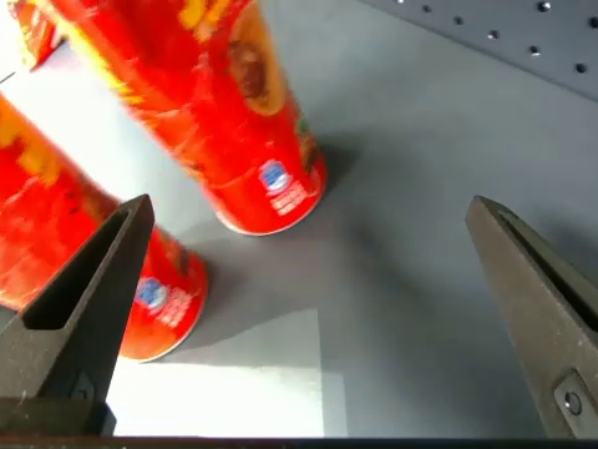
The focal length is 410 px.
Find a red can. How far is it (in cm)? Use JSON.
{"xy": [182, 51], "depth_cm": 13.2}
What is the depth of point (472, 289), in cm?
17.1
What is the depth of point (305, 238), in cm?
21.3
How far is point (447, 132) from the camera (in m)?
0.214
